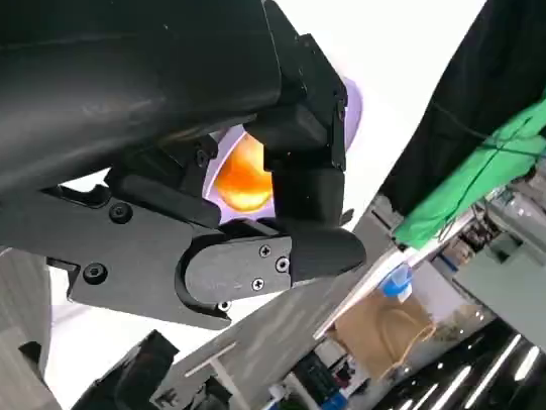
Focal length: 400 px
How far back is the spot at (419, 282) relative to the spot at (329, 52), as seen by the camera?
226.3in
How far back is the spot at (313, 360) relative to the spot at (487, 156), as seen by the camera?
223.7in
How far back is the spot at (242, 365) relative to the spot at (416, 114), as seen by the camera?
138.9in
depth of the spot at (542, 39)
23.7in
I need the actual distance from the spot at (242, 365) to the spot at (313, 360), not the on-screen one.
104.5in
Give the 3D distance separating the spot at (487, 156) and the spot at (416, 114).
10.1in
